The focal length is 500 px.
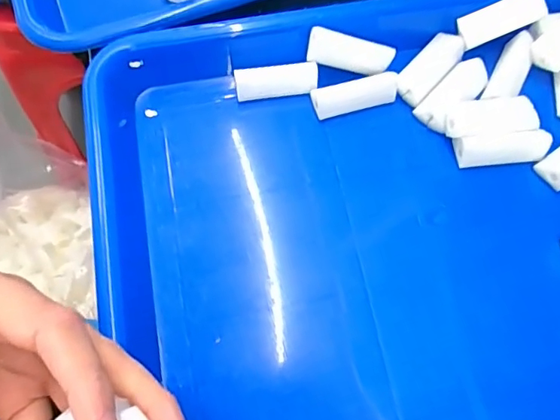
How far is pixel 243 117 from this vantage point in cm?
28.1

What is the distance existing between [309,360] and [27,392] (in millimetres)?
119

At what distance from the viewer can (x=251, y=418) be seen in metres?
0.227

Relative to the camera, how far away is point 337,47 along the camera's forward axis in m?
0.273

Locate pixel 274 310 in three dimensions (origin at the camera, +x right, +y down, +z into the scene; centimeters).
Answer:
(-0.3, 4.8, 24.1)

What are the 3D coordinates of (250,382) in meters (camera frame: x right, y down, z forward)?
(-0.014, 0.080, 0.233)

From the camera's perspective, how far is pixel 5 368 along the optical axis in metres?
0.187

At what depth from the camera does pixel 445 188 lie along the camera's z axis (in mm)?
266

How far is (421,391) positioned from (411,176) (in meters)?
0.109

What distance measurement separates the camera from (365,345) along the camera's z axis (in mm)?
241

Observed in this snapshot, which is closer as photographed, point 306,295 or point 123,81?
point 306,295

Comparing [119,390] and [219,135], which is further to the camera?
[219,135]

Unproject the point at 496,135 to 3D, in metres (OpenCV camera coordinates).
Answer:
(0.113, -0.039, 0.263)

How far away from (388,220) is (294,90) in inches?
3.54

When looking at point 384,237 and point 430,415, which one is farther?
point 384,237

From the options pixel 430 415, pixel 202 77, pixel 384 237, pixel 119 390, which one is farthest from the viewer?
pixel 202 77

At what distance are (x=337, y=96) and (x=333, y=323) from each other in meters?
0.123

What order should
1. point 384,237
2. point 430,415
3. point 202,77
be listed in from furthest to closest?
point 202,77 → point 384,237 → point 430,415

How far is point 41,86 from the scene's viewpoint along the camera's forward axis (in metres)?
0.746

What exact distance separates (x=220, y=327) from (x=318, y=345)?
0.048m

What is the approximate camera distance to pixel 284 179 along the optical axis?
0.270m

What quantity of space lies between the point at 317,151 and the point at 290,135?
1.8cm

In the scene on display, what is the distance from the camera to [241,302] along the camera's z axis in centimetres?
24.1
